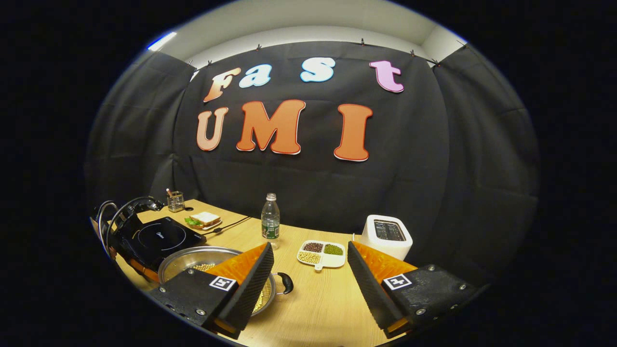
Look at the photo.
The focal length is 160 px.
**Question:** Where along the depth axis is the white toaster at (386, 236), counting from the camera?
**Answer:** 32.3 centimeters

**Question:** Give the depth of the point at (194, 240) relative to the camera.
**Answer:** 34.1 centimeters

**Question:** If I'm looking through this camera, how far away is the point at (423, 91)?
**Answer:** 54.9 centimeters

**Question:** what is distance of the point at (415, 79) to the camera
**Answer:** 55.0 centimeters

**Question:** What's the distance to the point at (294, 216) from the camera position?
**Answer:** 76.4 centimeters

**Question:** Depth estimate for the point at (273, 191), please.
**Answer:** 76.7 centimeters

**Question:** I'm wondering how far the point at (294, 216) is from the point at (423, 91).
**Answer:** 106.9 centimeters

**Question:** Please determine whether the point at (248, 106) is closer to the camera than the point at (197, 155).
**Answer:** Yes

